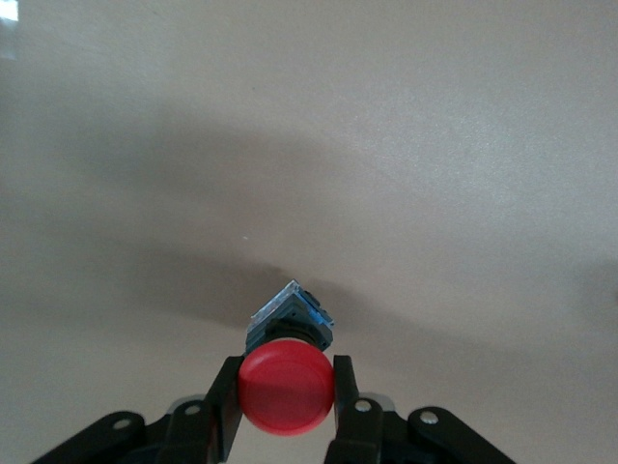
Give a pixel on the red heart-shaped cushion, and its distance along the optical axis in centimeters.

not in frame

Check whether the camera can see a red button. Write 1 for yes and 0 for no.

1

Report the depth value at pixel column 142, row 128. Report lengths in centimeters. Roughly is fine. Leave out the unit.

21

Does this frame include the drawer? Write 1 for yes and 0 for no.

0

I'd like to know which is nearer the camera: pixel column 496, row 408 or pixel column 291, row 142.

pixel column 291, row 142

